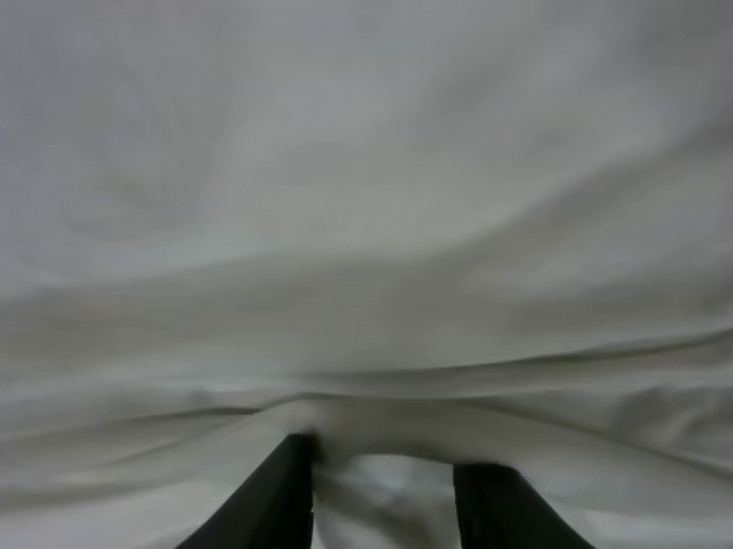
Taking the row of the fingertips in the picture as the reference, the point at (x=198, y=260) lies above it.
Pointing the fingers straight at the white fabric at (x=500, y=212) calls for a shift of 0.018 m to the right and 0.045 m up.
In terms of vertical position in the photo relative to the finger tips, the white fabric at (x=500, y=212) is further up.
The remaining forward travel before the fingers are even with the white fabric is 0.010 m.
